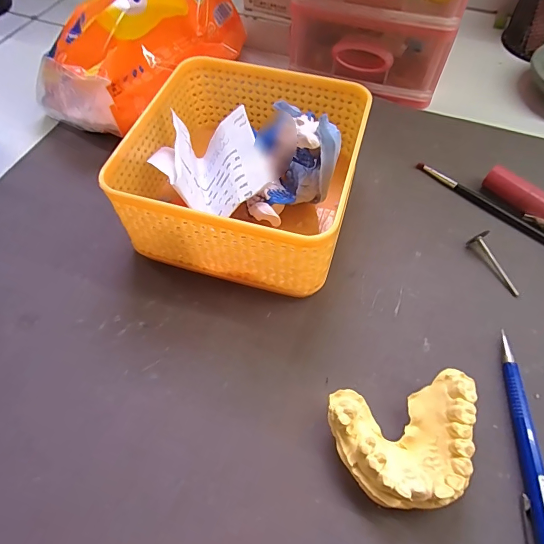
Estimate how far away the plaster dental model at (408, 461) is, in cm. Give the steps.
Opposite edges: (327, 420), (476, 420)
Real size: about 7.1 cm
Size in pixels = 476 - 327 = 149 px
Focal length: about 390 px
Distance = focal length * real size / size in pixels = 390 * 7.1 / 149 = 18.6 cm
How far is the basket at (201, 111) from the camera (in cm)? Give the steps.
Opposite edges: (101, 167), (341, 226)
Real size: about 15.8 cm
Size in pixels = sqrt((341 - 101)^2 + (226 - 167)^2) = 247 px
Distance = focal length * real size / size in pixels = 390 * 15.8 / 247 = 24.9 cm
